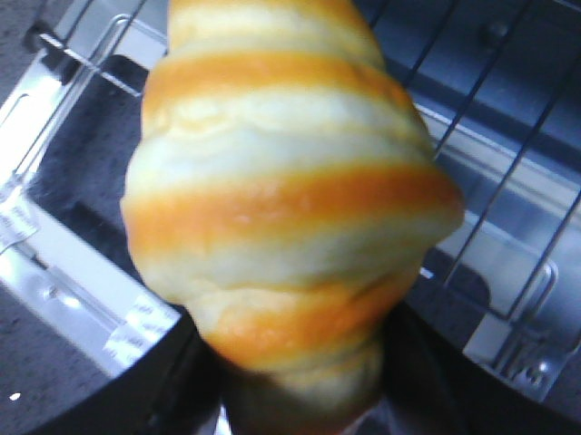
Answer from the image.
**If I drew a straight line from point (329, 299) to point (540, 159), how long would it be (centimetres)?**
Approx. 15.0 cm.

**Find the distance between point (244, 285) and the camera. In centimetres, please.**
Approx. 7.5 cm.

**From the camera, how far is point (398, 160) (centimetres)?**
Approx. 7.7 cm.

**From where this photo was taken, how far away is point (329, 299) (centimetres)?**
Approx. 7.6 cm.

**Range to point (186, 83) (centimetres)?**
Approx. 7.9 cm.

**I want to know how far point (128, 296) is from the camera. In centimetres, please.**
Approx. 21.2 cm.

